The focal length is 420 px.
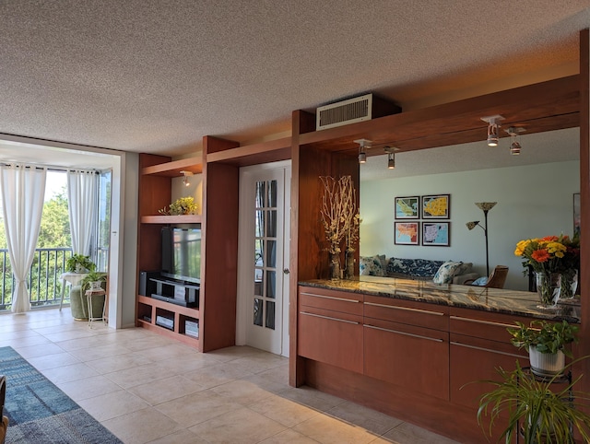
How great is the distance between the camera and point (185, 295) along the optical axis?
16.3 feet

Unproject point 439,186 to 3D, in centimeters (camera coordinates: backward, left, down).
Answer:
(-366, -125, -31)

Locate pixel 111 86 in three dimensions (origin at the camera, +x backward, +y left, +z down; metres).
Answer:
(-3.03, 1.32, -0.98)

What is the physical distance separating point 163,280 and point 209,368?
5.96ft

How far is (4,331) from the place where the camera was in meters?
5.24

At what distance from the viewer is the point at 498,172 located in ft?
10.7

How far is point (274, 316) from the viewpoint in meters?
4.59

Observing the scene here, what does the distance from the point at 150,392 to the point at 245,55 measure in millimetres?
2655

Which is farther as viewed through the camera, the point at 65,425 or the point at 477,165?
the point at 477,165

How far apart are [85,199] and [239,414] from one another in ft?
17.5

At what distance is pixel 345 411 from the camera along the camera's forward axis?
122 inches

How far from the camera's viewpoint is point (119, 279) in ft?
18.1

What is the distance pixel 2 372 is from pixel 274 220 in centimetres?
287

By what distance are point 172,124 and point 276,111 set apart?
114 cm

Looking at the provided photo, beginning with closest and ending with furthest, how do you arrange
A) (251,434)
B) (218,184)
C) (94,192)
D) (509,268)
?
(251,434)
(509,268)
(218,184)
(94,192)

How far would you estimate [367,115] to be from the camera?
3.11 meters

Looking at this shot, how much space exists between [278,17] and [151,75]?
1166mm

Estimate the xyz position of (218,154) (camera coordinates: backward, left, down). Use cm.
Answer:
(-450, 81, -72)

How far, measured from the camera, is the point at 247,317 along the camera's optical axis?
4891 millimetres

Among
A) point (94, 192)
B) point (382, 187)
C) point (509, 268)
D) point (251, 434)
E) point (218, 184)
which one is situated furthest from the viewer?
point (94, 192)

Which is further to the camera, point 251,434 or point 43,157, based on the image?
point 43,157

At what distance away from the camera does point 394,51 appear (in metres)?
2.40

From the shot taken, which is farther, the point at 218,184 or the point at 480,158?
the point at 218,184
